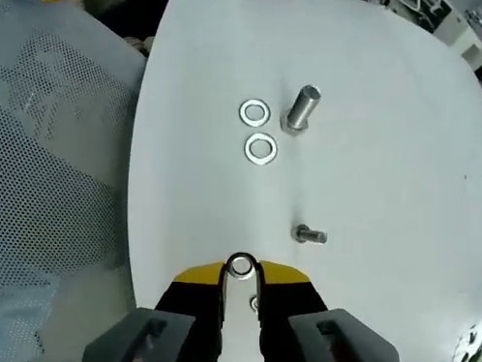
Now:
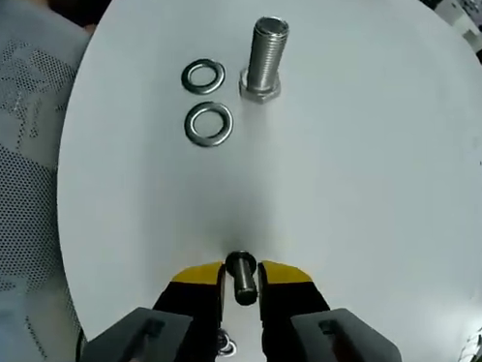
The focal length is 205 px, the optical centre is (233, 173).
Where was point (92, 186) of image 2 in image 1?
[167, 191]
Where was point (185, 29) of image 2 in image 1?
[235, 69]
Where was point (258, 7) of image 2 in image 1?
[289, 49]
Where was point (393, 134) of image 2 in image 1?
[387, 155]
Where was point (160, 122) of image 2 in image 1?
[224, 146]
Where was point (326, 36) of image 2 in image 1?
[341, 78]
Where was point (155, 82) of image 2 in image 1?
[217, 114]
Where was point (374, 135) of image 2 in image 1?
[372, 158]
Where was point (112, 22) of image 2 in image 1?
[165, 51]
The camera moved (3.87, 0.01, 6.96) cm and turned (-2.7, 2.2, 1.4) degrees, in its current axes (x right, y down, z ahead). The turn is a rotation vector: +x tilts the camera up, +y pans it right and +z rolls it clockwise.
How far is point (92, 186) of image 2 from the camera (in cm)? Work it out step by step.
Match in image 1: (167, 191)
Lens distortion: too large to triangulate
Depth ≈ 14.1 cm
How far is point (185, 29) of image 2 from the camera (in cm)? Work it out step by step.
Match in image 1: (235, 69)
Lens distortion: too large to triangulate
Depth ≈ 16.8 cm
